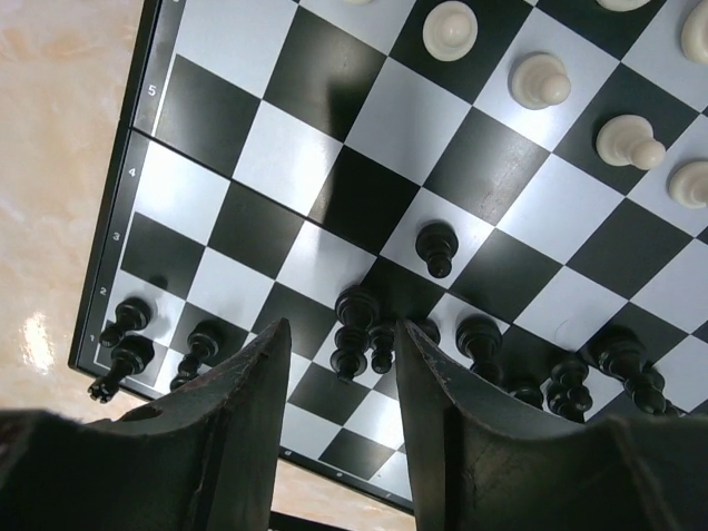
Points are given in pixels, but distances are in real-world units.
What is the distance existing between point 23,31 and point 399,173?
149 mm

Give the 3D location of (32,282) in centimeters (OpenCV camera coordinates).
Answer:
(-16.4, 0.9, 22.0)

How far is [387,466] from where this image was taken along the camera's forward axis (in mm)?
233

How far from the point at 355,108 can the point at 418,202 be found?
4.0 centimetres

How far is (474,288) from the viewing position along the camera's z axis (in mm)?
174

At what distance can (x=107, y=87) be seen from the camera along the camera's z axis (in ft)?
0.552

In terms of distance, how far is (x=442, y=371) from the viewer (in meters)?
0.098

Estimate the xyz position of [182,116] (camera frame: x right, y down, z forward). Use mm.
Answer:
(-61, -53, 154)

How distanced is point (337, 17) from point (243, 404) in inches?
4.59

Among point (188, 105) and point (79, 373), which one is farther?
point (79, 373)

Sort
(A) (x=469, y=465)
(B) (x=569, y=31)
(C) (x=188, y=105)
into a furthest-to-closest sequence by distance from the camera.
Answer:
1. (C) (x=188, y=105)
2. (B) (x=569, y=31)
3. (A) (x=469, y=465)

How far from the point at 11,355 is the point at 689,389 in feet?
1.147

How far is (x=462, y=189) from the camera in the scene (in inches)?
6.12

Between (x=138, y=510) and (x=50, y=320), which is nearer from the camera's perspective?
(x=138, y=510)

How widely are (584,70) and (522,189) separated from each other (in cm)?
4.0

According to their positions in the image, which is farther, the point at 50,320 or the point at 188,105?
the point at 50,320

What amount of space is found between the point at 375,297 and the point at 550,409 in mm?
96

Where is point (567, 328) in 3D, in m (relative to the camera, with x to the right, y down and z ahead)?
(0.088, 0.026, 0.179)

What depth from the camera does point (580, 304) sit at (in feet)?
0.566

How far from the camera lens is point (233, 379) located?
9.2 centimetres

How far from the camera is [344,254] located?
0.569 ft

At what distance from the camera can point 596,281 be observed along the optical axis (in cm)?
16.7

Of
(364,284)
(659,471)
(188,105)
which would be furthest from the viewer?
(364,284)
